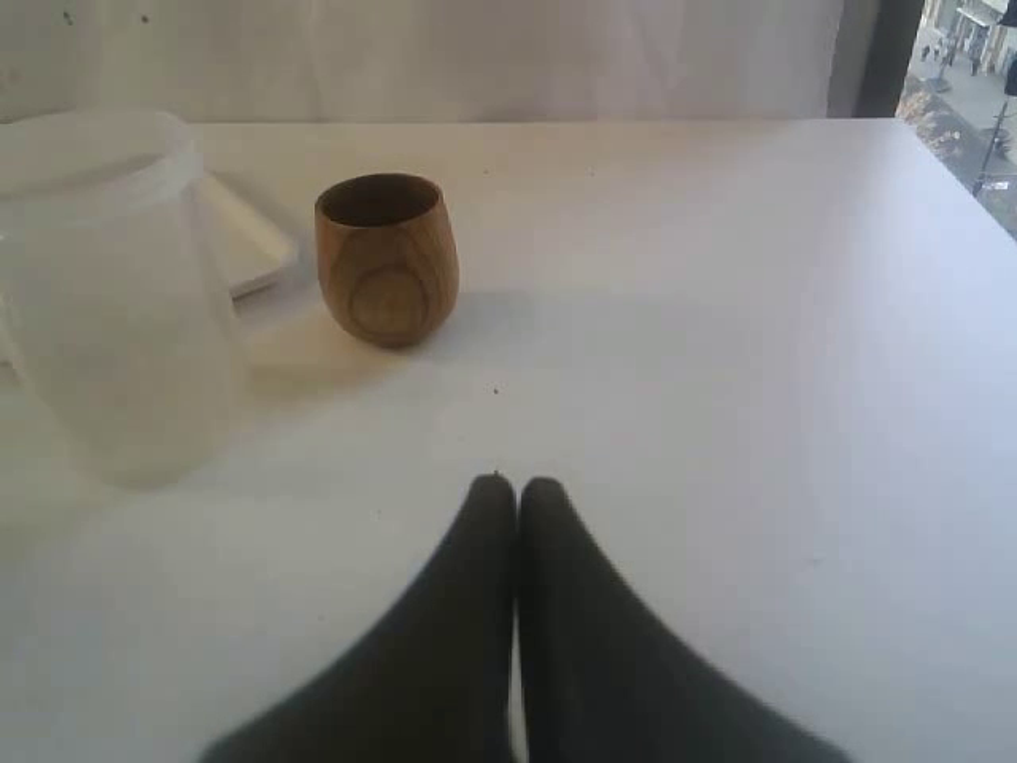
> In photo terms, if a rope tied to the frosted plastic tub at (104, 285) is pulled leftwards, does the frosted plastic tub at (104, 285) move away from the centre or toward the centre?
away from the centre
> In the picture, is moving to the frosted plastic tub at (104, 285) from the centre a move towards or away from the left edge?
towards
